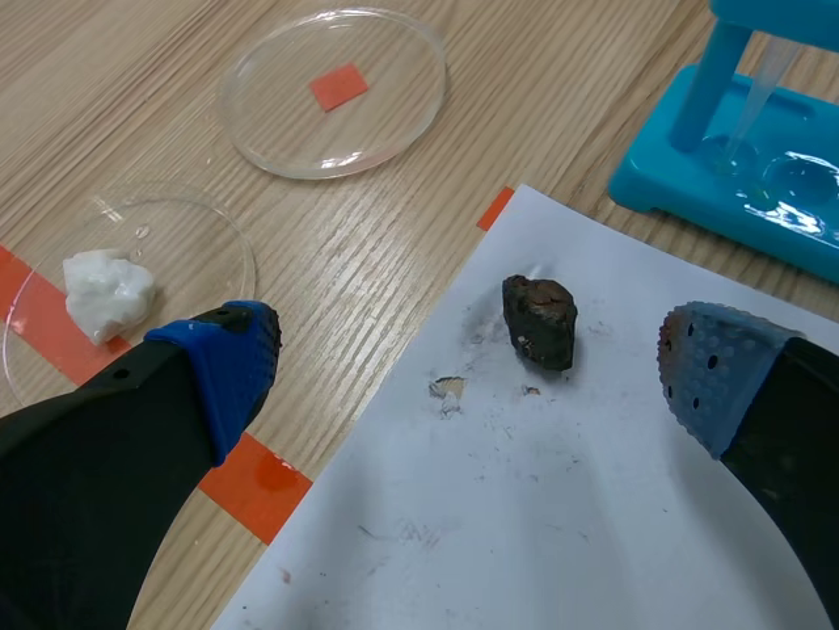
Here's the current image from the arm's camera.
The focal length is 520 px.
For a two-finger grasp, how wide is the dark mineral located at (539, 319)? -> 19 millimetres.
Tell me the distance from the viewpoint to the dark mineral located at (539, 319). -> 134 millimetres.
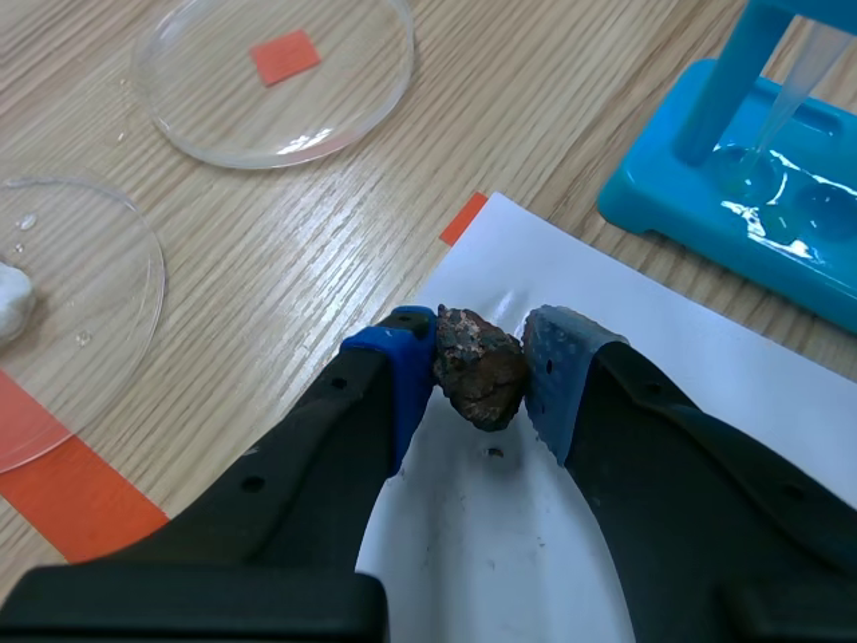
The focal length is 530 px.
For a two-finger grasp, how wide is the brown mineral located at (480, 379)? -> 23 millimetres.
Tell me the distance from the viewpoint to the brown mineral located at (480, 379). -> 126 millimetres.
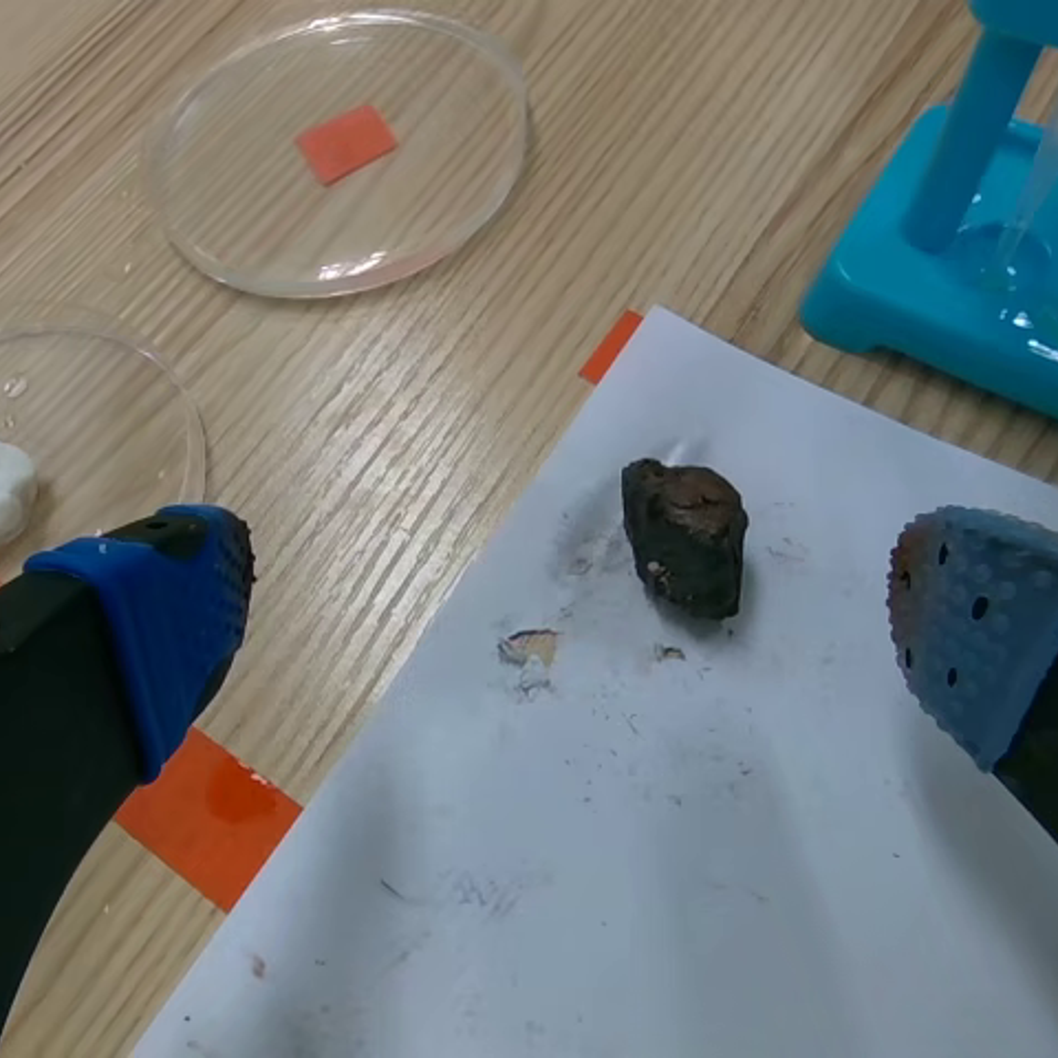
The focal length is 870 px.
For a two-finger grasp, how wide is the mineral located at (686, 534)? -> 19 millimetres.
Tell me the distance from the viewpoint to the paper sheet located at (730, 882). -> 130 millimetres.
